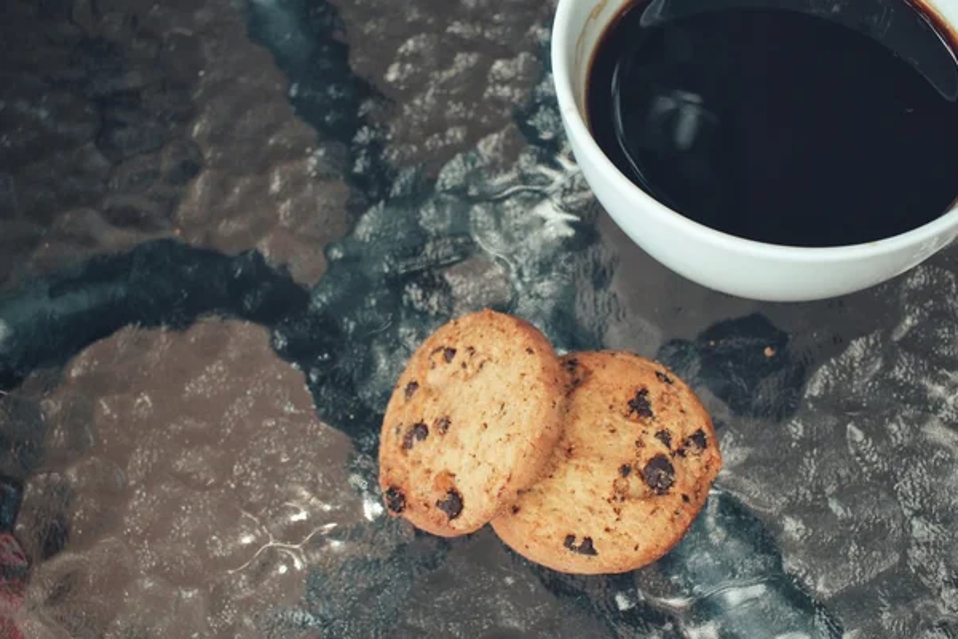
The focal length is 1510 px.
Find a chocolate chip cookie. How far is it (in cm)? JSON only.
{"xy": [617, 470], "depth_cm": 36.0}
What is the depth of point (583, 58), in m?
0.36
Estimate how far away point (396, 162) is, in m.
0.42
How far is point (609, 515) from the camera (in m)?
0.36
